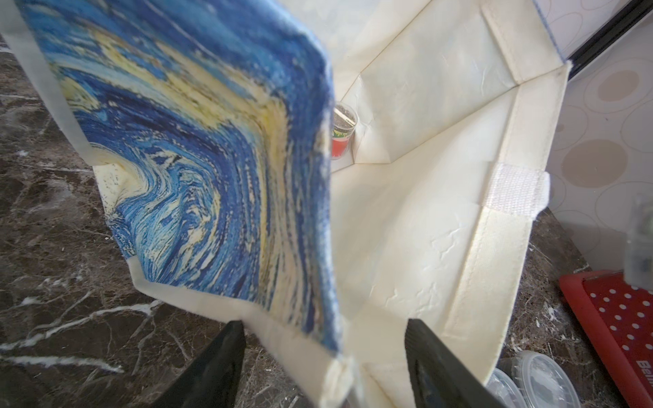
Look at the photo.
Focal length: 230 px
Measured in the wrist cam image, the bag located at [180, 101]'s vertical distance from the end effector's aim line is 8.2 centimeters up.
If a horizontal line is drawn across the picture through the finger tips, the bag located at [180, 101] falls above it.
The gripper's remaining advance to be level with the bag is 2.8 centimeters.
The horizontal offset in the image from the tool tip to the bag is 5.2 centimeters left.
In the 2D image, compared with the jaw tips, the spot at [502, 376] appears lower.
